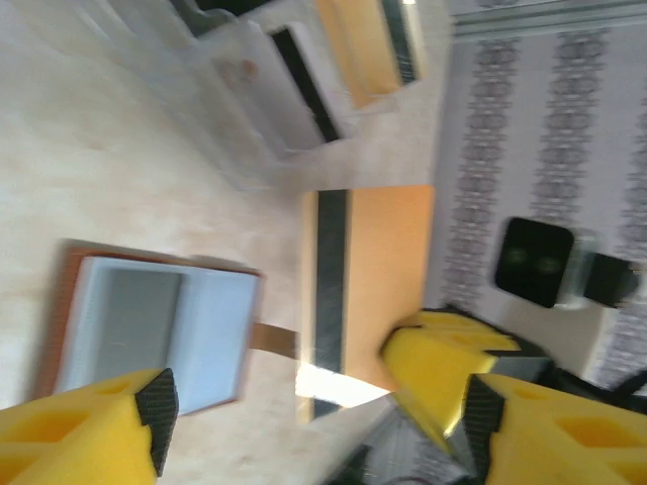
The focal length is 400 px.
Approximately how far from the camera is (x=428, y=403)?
147mm

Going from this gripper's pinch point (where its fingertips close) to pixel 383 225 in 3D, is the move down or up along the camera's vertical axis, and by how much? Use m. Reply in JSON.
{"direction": "up", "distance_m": 0.041}

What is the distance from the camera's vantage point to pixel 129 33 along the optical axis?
201mm

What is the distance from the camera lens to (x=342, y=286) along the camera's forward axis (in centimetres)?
14.1

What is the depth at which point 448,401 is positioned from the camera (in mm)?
146

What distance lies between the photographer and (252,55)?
0.216m

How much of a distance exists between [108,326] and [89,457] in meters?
0.163

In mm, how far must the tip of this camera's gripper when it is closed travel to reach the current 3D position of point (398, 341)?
69

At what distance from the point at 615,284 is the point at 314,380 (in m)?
0.147

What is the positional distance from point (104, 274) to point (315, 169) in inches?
8.89

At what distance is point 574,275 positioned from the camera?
0.185 m

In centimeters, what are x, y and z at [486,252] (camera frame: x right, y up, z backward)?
(31.6, -1.2, -73.8)

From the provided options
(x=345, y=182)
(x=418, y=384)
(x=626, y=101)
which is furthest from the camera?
(x=626, y=101)

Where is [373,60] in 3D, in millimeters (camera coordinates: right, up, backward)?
(36, 117, -249)

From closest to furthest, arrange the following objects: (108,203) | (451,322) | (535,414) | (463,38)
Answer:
1. (535,414)
2. (451,322)
3. (108,203)
4. (463,38)

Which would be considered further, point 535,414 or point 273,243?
point 273,243

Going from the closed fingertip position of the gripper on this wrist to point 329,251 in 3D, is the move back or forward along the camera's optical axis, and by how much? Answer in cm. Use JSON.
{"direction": "forward", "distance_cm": 4.1}

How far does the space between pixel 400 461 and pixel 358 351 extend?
793 millimetres

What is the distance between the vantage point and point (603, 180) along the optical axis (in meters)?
0.651

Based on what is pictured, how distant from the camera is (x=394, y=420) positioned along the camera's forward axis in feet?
2.487

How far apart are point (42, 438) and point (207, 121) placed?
0.717 feet

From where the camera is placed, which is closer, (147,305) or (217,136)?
(147,305)

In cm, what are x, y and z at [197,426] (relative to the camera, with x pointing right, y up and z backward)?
(-8.7, -13.3, -28.9)

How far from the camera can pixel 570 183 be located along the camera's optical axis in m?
0.674

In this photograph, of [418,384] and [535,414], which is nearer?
[535,414]

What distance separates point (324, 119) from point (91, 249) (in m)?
0.156

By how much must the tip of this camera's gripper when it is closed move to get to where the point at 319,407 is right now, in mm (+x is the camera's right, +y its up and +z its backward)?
(0, -26, -55)
